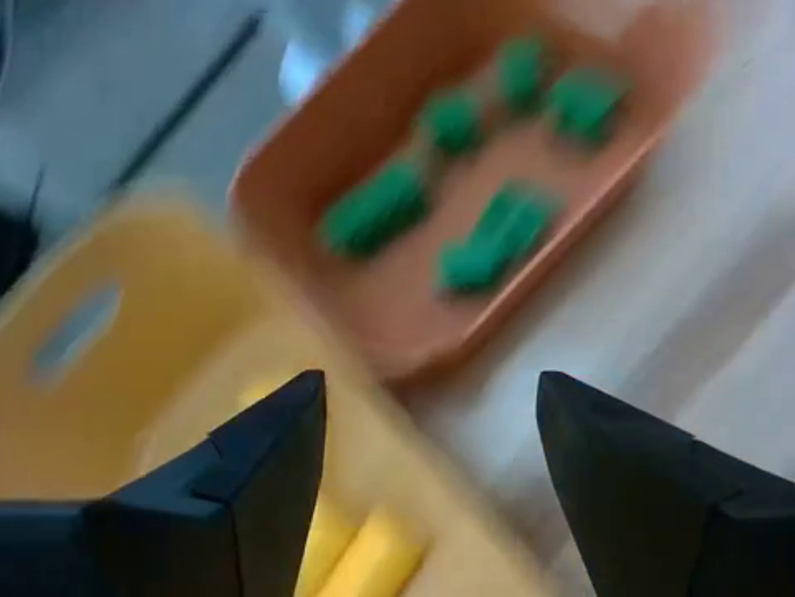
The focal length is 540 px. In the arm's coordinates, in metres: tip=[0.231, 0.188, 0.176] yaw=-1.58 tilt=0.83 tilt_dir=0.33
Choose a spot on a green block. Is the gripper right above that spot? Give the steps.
Green block: pixel (448, 116)
Going straight down, the gripper lands at: (535, 478)
Gap right in the picture ≈ -0.023 m
Gap up in the picture ≈ 0.195 m
Picture right, in the arm's axes = (cos(yaw), sin(yaw)) = (cos(-1.58), sin(-1.58)) = (-0.009, -1.000)
Picture up, in the arm's axes = (-sin(yaw), cos(yaw)) = (1.000, -0.009)
Move = gap right × picture right + gap up × picture up = -0.023 × (-0.009, -1.000) + 0.195 × (1.000, -0.009) = (0.195, 0.021) m
Goal = tip + move = (0.231, 0.188) + (0.195, 0.021) = (0.426, 0.209) m
Length of the move = √(0.195² + 0.021²) = 0.196 m
Lined up (within 0.02 m)? 0.196 ≥ 0.02, so no
